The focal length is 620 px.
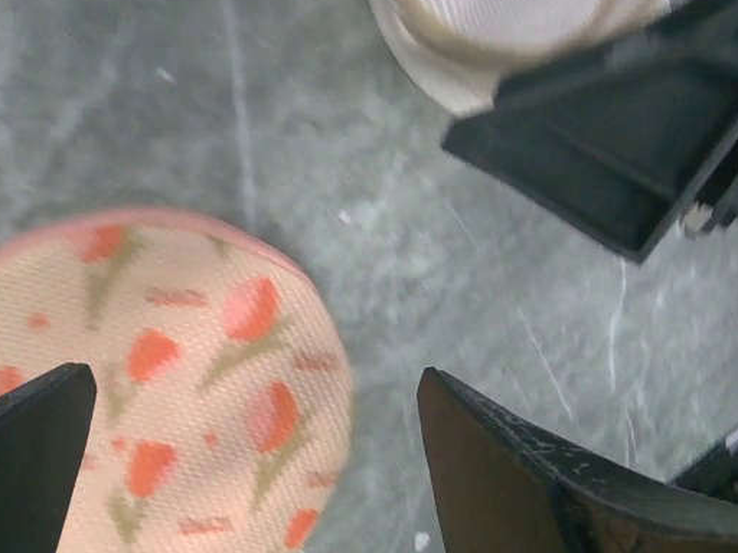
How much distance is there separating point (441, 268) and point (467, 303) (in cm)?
2.5

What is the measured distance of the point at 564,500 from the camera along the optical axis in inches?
3.08

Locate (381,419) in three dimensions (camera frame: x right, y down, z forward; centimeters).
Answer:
(0.6, 7.6, 32.9)

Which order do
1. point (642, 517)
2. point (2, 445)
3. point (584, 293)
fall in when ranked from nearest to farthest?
1. point (642, 517)
2. point (2, 445)
3. point (584, 293)

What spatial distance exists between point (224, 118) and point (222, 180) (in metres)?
0.029

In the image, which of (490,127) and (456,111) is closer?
(490,127)

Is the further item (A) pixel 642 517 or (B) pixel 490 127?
(B) pixel 490 127

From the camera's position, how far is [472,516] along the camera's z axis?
11.1cm

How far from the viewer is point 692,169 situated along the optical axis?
20.8 centimetres

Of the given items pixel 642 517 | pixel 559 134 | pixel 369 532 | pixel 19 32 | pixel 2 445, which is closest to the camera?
pixel 642 517

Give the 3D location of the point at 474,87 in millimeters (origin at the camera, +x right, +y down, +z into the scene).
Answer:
(47, -87, 300)

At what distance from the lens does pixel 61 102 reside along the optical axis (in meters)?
0.256

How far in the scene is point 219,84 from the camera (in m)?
0.286

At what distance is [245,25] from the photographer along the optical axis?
291 millimetres

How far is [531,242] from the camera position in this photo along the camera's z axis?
36.7cm

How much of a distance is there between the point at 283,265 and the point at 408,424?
124 mm

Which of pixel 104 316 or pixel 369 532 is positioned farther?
pixel 369 532

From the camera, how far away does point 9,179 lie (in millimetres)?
247

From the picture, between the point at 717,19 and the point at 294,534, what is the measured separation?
0.236 metres

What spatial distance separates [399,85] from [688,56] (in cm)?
15.6

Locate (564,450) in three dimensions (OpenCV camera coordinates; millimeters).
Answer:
(29, 26, 98)

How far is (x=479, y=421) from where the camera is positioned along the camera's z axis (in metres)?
0.109

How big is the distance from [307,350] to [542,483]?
186mm
